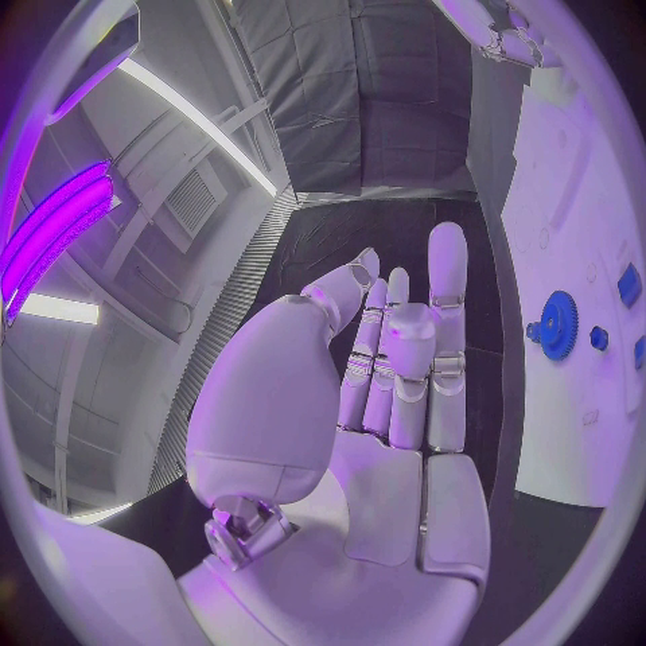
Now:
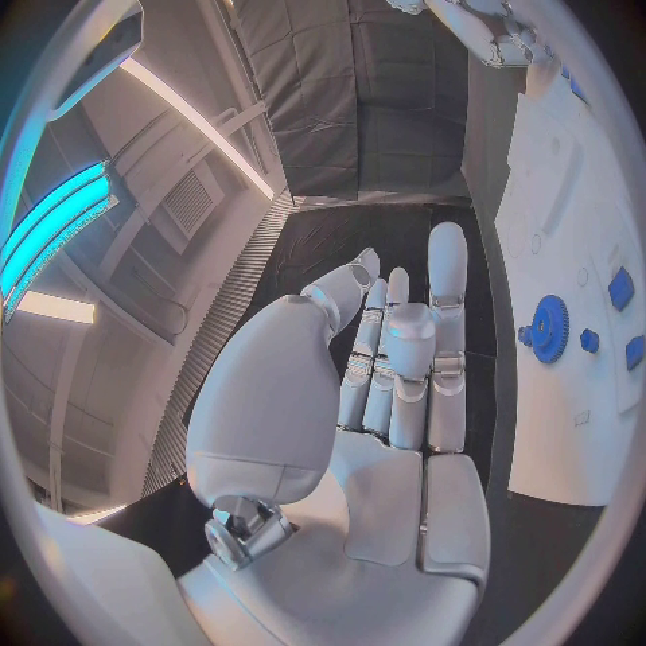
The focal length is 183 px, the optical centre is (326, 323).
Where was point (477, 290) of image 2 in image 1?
[482, 285]
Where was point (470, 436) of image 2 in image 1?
[475, 435]
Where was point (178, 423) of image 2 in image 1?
[183, 421]
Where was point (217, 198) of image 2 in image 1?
[220, 196]
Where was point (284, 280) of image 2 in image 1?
[288, 277]
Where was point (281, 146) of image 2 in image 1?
[284, 142]
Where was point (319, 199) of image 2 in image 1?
[323, 195]
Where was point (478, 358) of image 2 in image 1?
[485, 355]
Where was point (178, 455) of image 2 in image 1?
[183, 453]
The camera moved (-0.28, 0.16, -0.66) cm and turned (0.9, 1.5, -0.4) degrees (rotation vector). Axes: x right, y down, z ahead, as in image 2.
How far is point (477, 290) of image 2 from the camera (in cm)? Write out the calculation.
Same point in image 1: (482, 285)
Lens distortion: too large to triangulate
Depth ~ 70.5 cm
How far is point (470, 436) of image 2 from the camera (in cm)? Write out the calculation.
Same point in image 1: (475, 435)
Lens distortion: too large to triangulate
Depth ~ 49.6 cm
